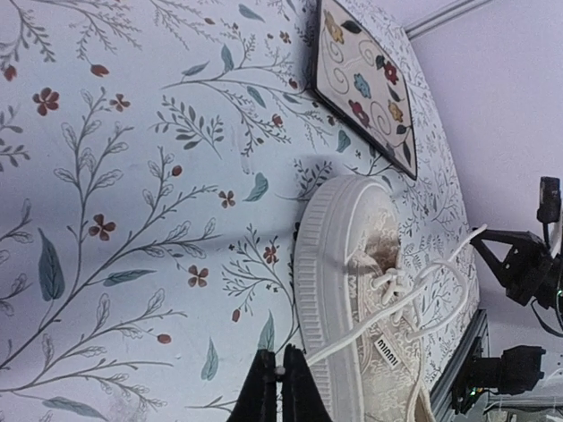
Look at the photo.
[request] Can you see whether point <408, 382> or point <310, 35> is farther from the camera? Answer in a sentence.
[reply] The farther one is point <310, 35>.
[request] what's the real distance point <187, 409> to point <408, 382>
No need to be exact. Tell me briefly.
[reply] Estimated: 15 centimetres.
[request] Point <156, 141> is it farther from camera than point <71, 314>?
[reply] Yes
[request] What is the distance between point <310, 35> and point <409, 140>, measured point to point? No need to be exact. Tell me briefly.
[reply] Looks like 20 centimetres.
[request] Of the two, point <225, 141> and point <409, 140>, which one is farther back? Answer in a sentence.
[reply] Point <409, 140>, it's more distant.
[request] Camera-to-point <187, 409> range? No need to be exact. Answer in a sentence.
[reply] I'd estimate 15 centimetres.
